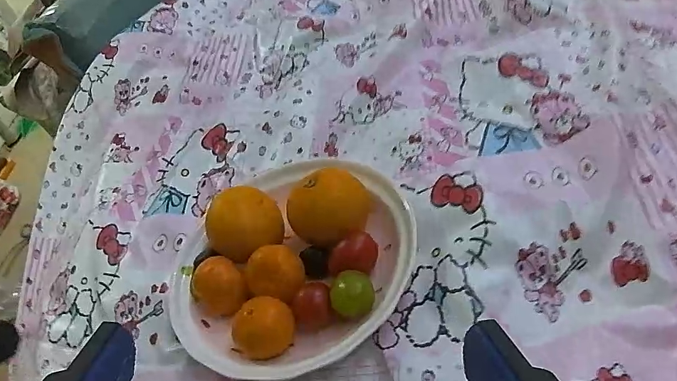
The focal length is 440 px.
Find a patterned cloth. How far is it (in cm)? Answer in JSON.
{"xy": [634, 147], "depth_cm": 25.4}
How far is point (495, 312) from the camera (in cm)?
24.5
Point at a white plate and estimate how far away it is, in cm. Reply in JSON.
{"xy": [207, 340], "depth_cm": 30.5}
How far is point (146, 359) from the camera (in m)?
0.327
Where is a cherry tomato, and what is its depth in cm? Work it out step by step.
Location: (357, 253)
Opposite edges: (330, 254), (378, 252)
Size in pixels = sqrt((378 - 330)^2 + (254 - 252)^2) = 48 px
True size ≈ 3.3 cm
Distance from the camera = focal length * true size / size in pixels = 440 * 3.3 / 48 = 30.2 cm
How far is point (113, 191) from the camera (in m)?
0.460
